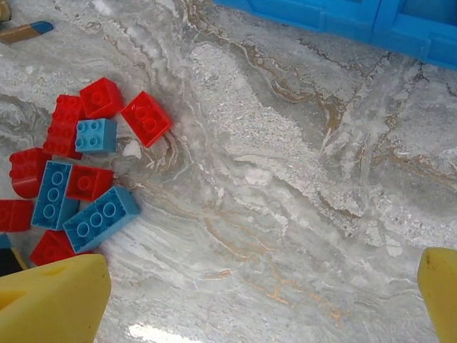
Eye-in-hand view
Suppose the image were accidentally flipped horizontally. Would the red lego at (145, 116) then show up to the left or right of the longer blue lego at (54, 209)? Return JSON. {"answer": "left"}
If the image's left-right axis were reversed, which side of the longer blue lego at (54, 209) would the red lego at (145, 116) be on: left or right? Return JSON. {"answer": "left"}
If I add a logo on one half, which half makes it overlap the light blue lego at (107, 214), left or right? Return JSON. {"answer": "left"}
